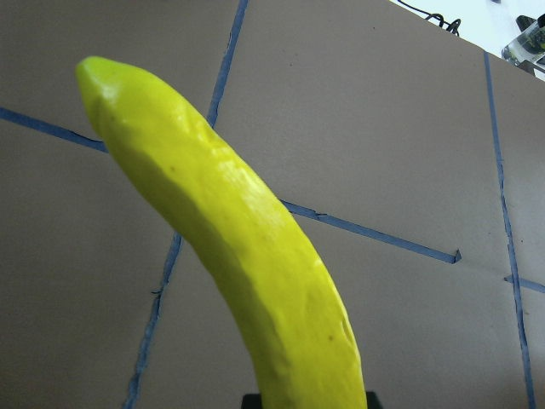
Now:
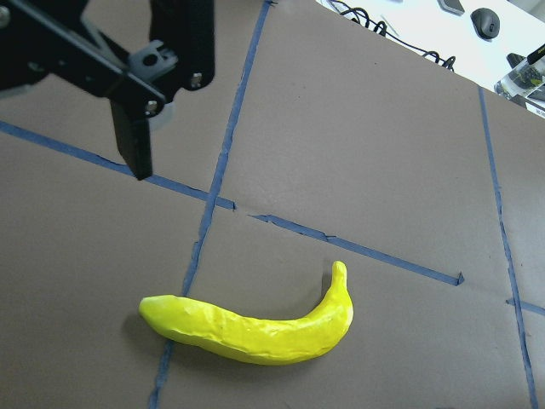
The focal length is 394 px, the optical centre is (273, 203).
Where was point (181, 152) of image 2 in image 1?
hidden
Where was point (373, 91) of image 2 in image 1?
[371, 58]
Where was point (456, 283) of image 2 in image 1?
[453, 261]
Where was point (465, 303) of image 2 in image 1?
[461, 282]
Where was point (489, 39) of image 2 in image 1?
[497, 1]
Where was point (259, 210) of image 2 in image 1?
hidden
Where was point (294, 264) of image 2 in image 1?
hidden
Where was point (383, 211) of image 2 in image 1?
[378, 187]
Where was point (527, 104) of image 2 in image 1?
[535, 70]
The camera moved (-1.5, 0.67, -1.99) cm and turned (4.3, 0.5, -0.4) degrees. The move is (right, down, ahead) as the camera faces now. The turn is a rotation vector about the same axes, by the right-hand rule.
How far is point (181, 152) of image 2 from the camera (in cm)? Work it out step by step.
Same point in image 1: hidden, so can't triangulate
Depth by eye ≈ 39.5 cm
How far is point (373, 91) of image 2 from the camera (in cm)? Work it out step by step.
Same point in image 1: (371, 58)
Lens distortion: small
Corrected for the turn = (371, 58) rotated by (-4.3, -0.5, 0.4) degrees = (366, 92)
Parallax in x = 366 - 373 = -7 px, too small to triangulate
Depth by eye ≈ 56.4 cm
